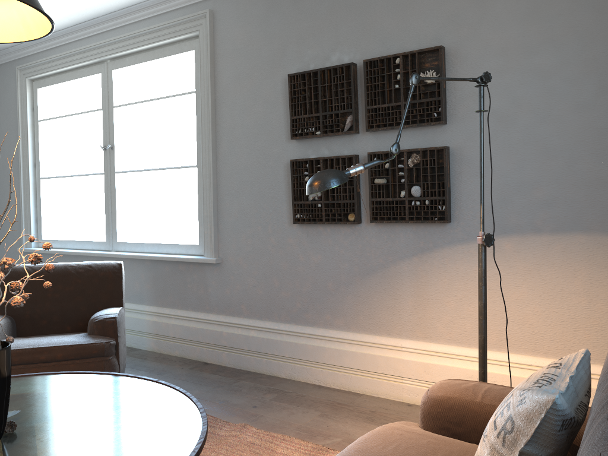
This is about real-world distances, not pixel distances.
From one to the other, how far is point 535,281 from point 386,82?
4.41 ft

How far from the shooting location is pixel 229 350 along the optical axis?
3.76 meters

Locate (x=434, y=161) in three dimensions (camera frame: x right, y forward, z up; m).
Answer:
(0.72, 2.89, 0.34)

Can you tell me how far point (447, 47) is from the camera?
287 centimetres

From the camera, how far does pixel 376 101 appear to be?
308 centimetres

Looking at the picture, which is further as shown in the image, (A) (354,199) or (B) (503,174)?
(A) (354,199)

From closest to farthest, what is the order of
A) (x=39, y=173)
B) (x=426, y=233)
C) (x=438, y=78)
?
(x=438, y=78), (x=426, y=233), (x=39, y=173)

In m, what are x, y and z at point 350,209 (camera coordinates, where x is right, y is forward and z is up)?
(0.28, 3.19, 0.09)

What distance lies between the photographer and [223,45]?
147 inches

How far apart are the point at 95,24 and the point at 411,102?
9.78ft

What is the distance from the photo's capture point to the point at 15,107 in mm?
5278

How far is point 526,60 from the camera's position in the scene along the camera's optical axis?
265 centimetres

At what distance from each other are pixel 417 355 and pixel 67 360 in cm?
189

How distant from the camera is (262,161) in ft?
11.8

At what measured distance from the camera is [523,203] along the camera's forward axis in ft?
8.80

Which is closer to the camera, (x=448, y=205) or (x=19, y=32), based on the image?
(x=19, y=32)

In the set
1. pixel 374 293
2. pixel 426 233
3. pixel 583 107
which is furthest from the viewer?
pixel 374 293

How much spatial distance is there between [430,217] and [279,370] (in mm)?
1468

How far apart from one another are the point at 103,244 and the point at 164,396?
123 inches

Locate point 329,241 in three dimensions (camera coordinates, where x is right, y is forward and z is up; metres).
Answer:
(0.16, 3.32, -0.11)

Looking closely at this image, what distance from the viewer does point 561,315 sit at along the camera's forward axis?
2604 millimetres

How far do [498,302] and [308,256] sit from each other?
120 centimetres

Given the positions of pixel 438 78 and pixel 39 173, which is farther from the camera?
pixel 39 173
